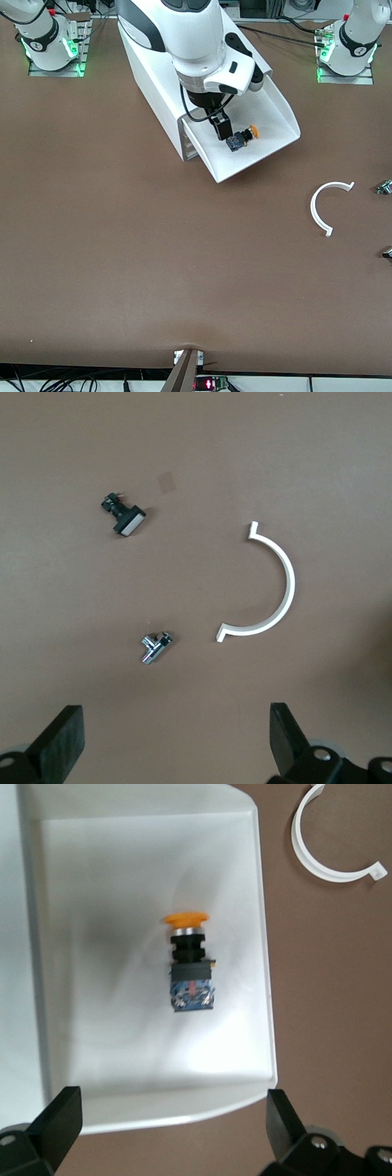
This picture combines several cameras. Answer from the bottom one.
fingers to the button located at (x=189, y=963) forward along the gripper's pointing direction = 10.2 cm.
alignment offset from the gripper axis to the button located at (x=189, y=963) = Right 0.5 cm, then up 6.2 cm.
